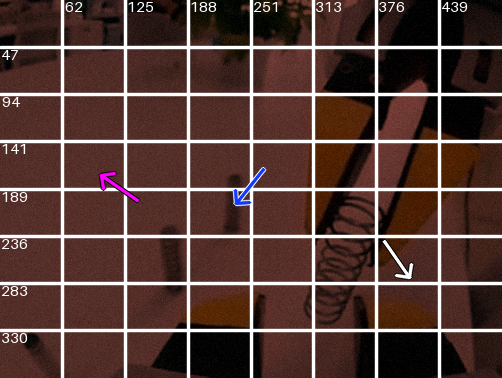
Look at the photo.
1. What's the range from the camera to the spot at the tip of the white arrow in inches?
10.7 inches.
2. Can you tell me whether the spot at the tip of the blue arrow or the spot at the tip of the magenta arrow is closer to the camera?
The spot at the tip of the blue arrow.
